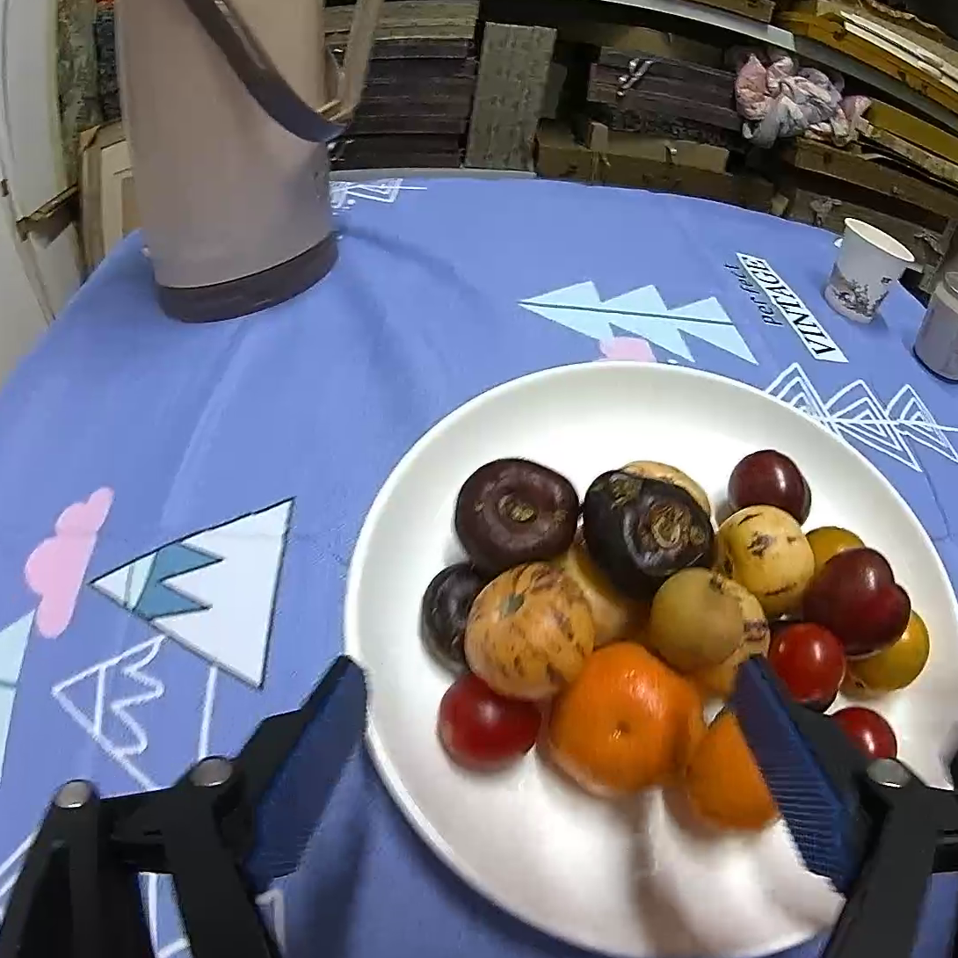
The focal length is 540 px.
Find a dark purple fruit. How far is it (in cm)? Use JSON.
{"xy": [518, 511], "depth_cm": 17.5}
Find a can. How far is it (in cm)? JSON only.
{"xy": [957, 322], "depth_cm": 35.5}
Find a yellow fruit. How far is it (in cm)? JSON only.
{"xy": [894, 666], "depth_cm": 17.9}
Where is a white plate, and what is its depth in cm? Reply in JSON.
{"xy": [606, 877], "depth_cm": 14.6}
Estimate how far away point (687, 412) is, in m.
0.270
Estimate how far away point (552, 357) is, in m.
0.319
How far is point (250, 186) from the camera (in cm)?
26.3
